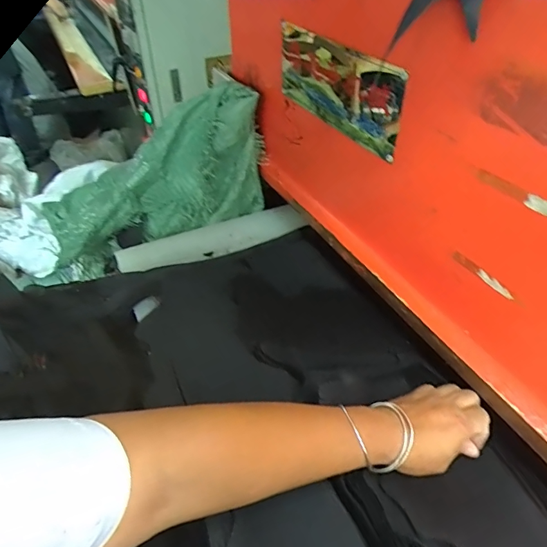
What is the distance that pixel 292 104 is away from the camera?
0.690 m

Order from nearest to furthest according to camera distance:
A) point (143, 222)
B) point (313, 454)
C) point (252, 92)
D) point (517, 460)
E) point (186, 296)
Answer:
point (313, 454) → point (517, 460) → point (186, 296) → point (252, 92) → point (143, 222)

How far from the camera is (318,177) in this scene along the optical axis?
67.2 cm

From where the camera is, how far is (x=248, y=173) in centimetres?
79.5

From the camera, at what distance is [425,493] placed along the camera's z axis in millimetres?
415

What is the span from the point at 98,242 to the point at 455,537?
0.666 meters

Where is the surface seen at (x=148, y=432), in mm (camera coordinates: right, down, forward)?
(-91, 116, 318)

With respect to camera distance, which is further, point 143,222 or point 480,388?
point 143,222

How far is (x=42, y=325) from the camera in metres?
0.612

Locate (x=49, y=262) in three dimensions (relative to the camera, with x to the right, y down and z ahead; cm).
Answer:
(-64.6, -3.2, 125.9)

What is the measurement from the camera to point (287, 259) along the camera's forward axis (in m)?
0.708

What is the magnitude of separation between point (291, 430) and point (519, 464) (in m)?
0.251

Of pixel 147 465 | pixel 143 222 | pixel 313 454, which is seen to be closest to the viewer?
pixel 147 465

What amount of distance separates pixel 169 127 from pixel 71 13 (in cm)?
116.8

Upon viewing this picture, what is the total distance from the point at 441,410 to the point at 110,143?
2.044 meters

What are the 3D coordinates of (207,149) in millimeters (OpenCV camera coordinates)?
(-114, -213, 752)

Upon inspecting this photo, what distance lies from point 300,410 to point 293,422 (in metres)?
0.020

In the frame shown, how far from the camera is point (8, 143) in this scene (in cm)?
127.2

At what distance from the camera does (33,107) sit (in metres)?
1.174

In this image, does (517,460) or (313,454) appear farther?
(517,460)

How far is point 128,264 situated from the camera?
0.736m

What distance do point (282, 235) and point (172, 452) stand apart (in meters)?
0.504

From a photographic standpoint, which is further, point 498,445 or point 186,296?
point 186,296
